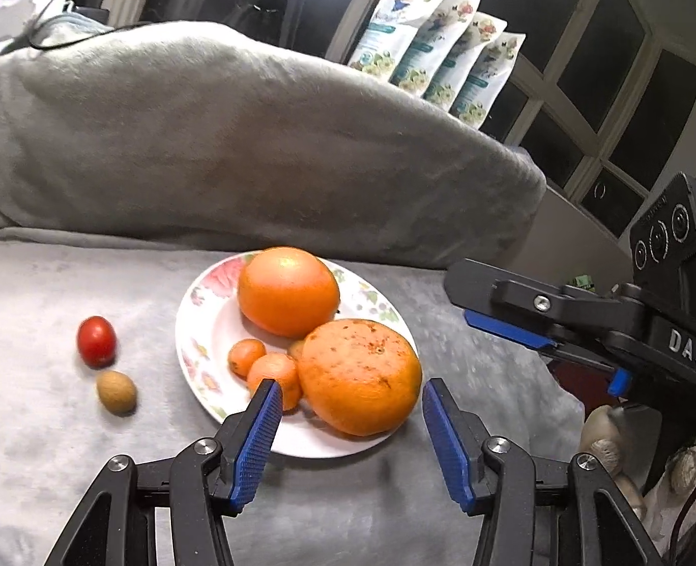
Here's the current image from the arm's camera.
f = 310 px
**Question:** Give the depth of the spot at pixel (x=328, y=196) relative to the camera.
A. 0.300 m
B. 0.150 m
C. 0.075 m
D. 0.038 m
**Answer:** A

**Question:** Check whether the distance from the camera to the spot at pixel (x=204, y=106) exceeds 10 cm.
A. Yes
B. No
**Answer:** A

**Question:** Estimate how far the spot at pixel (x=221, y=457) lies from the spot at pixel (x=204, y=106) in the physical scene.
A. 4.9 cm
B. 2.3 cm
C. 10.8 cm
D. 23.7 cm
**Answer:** D

